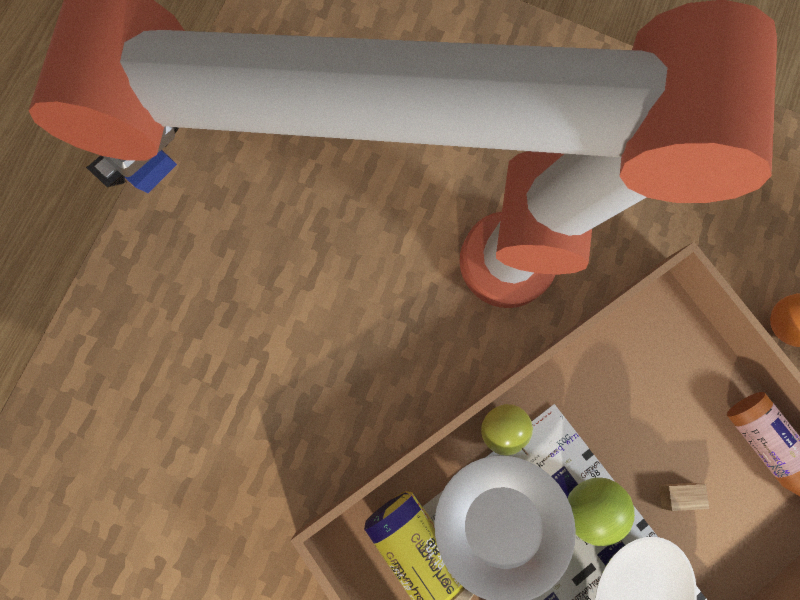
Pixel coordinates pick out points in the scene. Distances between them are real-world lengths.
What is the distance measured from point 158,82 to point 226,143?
1.332 ft

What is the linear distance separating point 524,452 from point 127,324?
1.684 ft

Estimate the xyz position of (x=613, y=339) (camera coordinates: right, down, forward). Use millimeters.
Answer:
(280, 52, 866)

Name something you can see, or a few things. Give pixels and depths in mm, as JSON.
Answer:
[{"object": "block", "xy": [683, 496], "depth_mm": 802}]

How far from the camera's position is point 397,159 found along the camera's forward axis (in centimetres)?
90.1

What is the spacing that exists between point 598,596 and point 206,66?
2.199ft

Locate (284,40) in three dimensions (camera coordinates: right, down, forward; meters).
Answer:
(-0.084, -0.189, 0.483)

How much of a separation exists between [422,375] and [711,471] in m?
0.39

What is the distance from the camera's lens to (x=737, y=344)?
858mm

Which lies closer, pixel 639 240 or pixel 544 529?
pixel 544 529

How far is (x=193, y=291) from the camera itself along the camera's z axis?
2.766ft

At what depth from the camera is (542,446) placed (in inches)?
32.39

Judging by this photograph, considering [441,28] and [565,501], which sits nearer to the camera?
[565,501]

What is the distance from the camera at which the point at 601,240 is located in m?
0.90

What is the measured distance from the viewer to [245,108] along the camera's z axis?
1.601ft

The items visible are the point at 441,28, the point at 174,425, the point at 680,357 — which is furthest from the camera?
the point at 441,28

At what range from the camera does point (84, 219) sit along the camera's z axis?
58.03 inches

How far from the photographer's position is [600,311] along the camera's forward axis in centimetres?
79.8
